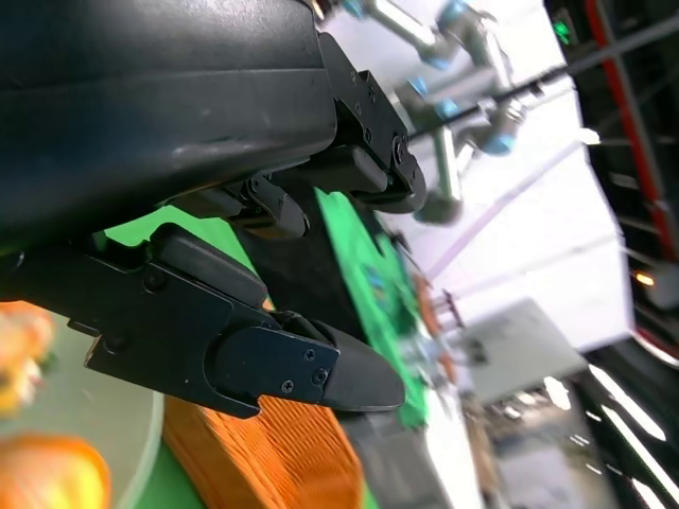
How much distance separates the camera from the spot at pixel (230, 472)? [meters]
0.346m.
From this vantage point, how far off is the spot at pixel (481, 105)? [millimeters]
879mm.
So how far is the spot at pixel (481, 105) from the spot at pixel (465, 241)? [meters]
1.327m.
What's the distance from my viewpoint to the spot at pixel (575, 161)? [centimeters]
197.0cm.
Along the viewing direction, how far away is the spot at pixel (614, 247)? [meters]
2.013m.
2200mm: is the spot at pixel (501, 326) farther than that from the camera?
No.
